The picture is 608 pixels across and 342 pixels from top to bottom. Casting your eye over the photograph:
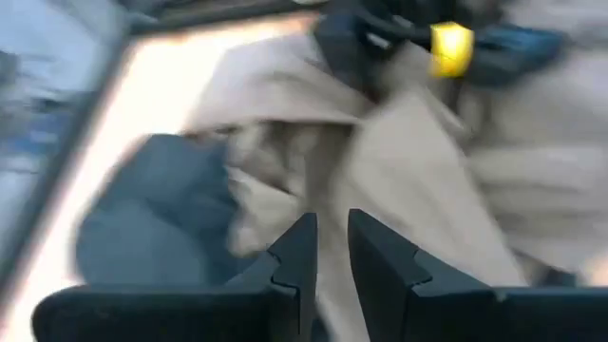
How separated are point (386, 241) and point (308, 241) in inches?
0.80

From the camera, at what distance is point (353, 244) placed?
0.096 metres

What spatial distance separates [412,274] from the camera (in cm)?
6.4

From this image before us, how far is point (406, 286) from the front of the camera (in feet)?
0.199

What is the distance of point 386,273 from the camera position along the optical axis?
7.0cm

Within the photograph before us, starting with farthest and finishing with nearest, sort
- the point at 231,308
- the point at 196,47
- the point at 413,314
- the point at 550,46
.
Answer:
1. the point at 196,47
2. the point at 550,46
3. the point at 413,314
4. the point at 231,308

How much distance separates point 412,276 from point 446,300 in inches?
0.56

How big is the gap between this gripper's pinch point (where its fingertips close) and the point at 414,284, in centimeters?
5.1

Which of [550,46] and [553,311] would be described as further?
[550,46]

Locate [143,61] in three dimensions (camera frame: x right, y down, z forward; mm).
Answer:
(-260, -180, 488)

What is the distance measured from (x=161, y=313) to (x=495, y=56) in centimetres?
19.6

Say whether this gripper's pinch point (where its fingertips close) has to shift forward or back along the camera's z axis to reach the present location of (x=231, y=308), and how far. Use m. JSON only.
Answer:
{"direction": "back", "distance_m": 0.076}

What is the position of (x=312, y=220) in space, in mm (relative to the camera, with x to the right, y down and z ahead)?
(2, 14, 95)

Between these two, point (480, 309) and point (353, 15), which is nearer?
point (480, 309)

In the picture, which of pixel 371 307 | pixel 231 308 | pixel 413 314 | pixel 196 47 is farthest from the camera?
pixel 196 47

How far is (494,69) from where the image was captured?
16.7 centimetres

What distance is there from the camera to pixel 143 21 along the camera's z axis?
49.6 cm

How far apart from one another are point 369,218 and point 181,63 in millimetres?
455

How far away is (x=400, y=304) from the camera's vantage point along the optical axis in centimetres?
6.4

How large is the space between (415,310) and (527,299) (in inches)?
1.03

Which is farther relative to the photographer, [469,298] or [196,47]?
[196,47]

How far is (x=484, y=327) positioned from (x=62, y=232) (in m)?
0.462

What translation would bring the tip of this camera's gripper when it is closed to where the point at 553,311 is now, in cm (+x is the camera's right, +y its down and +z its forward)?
(1.8, -0.3, -7.5)

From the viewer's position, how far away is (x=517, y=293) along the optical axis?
0.036 meters

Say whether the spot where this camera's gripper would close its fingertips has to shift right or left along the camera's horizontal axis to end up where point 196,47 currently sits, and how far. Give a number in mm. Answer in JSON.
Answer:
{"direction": "left", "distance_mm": 178}

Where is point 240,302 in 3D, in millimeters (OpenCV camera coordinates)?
(-7, 14, 34)

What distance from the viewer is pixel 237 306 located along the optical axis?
0.034 m
